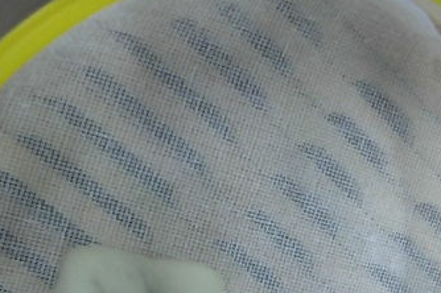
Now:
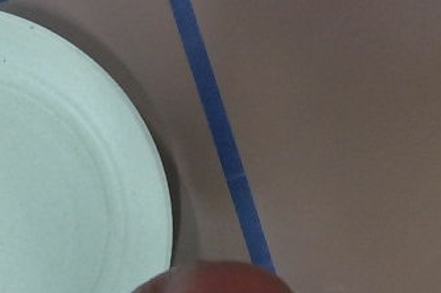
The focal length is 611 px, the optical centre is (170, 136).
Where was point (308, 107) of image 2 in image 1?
out of view
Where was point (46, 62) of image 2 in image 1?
out of view
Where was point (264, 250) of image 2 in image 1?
out of view
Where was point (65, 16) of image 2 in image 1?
out of view
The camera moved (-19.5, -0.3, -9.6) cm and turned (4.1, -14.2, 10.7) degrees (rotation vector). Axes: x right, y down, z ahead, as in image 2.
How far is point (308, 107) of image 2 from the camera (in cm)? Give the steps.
In image 1: out of view, so can't triangulate
Depth ≈ 29.5 cm
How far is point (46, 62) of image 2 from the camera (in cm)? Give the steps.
In image 1: out of view, so can't triangulate
Depth ≈ 27.6 cm
